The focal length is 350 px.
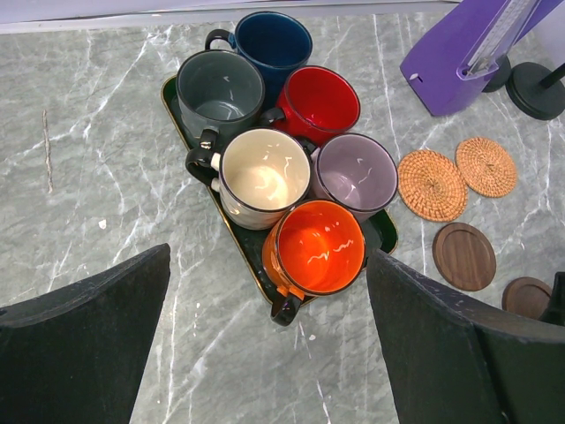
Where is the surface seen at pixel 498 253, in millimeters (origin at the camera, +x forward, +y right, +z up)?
(461, 292, -52)

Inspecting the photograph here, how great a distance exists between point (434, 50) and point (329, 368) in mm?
440

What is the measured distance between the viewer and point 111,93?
16.71 inches

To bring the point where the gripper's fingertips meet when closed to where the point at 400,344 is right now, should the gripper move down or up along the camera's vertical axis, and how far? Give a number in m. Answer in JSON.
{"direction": "down", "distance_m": 0.022}

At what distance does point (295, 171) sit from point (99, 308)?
285 mm

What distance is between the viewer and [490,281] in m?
0.44

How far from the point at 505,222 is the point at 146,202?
0.48 meters

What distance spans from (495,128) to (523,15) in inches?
6.72

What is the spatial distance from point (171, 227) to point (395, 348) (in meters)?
0.32

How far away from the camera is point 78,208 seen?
0.37 metres

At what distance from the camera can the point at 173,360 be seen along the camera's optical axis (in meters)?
0.34

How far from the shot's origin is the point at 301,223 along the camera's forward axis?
0.38 meters

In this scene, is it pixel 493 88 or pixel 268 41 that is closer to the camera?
pixel 268 41

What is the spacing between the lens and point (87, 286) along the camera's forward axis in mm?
97

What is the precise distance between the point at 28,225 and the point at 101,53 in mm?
237

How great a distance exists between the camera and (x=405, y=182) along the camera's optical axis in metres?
0.46

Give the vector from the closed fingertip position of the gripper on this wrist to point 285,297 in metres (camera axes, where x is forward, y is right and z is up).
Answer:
(0.196, 0.010, -0.065)

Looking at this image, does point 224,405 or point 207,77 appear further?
point 207,77

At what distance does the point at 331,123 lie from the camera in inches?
16.39

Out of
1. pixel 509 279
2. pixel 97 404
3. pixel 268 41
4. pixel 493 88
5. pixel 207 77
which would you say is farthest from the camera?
pixel 493 88

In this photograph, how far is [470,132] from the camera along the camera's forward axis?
524 mm

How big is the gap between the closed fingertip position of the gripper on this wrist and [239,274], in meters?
0.24

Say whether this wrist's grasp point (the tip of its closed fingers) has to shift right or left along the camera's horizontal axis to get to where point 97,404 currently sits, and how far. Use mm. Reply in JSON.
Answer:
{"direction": "left", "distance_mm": 44}

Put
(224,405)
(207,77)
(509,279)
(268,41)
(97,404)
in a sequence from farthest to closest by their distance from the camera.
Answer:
(509,279) → (268,41) → (207,77) → (224,405) → (97,404)

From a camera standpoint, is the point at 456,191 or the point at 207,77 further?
the point at 456,191

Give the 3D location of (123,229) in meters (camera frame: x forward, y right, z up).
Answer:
(0.373, -0.172, -0.016)

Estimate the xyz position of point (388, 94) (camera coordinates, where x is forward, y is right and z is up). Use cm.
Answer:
(51.6, 16.1, 18.0)
